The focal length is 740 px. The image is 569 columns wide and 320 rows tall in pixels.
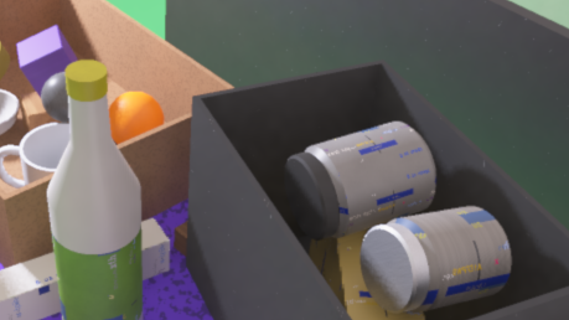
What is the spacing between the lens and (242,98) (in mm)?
680

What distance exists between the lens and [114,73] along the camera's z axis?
103.9 cm

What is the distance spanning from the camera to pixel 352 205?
1.973ft

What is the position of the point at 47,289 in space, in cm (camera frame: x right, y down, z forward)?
(-22.7, 12.5, 69.8)

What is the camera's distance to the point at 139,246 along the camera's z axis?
0.629 meters

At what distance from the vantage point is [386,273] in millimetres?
563

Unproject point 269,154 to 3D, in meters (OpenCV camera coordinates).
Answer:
(-0.015, -0.006, 0.741)

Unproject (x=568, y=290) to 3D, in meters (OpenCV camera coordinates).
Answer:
(0.190, 0.088, 0.525)

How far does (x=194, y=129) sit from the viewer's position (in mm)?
673

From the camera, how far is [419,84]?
1016 mm

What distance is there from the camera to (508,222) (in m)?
0.621

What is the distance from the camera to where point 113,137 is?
90.2 centimetres
